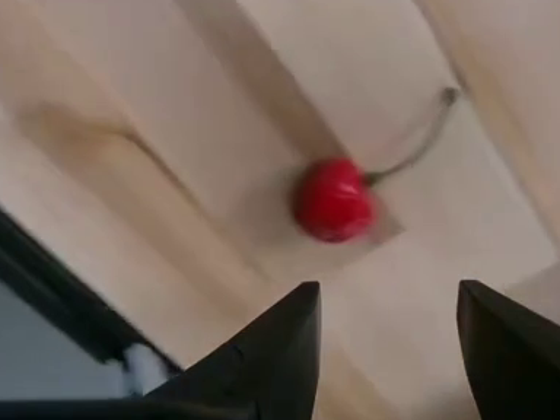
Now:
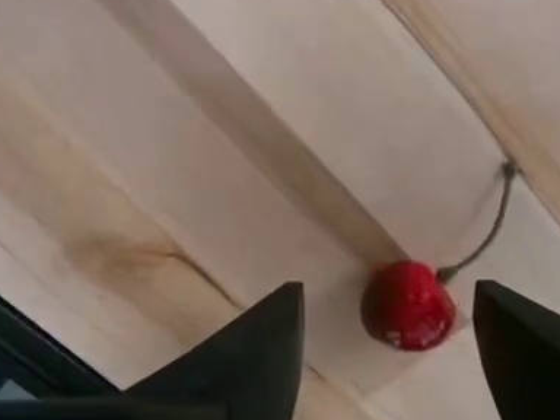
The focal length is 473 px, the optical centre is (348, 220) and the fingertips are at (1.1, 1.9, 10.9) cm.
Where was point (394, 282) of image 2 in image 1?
[330, 178]
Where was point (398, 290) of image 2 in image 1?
[333, 186]
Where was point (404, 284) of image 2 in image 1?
[339, 180]
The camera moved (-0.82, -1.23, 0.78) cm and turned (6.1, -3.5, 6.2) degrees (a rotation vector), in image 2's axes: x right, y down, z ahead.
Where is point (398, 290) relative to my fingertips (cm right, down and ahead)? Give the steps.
Same point in image 1: (333, 186)
Lens distortion: small
Corrected for the turn = (333, 186) rotated by (-6.1, 3.5, -6.2) degrees = (361, 237)
Shift in y = 237 - 290 = -53 px
Pixels from centre = 237 - 220 = 17 px
Depth = (focal length × move down - pixels from centre × move ahead) / shift = (473 × (-1.23) - 17 × 0.78) / (-53) = (-581.79 - 13.26) / (-53) = -595.05 / (-53) = 11.2 cm
Right of the camera = (x - centre x) × depth / focal length = (398 - 348) × 11.2 / 473 = 1.2 cm
Down from the camera = (y - centre y) × depth / focal length = (290 - 220) × 11.2 / 473 = 1.7 cm
Offset = (right, down, depth) - fingertips = (1.2, 1.7, 11.2) - (1.1, 1.9, 10.9) = (0.1, -0.2, 0.3) cm
Between the fingers? yes
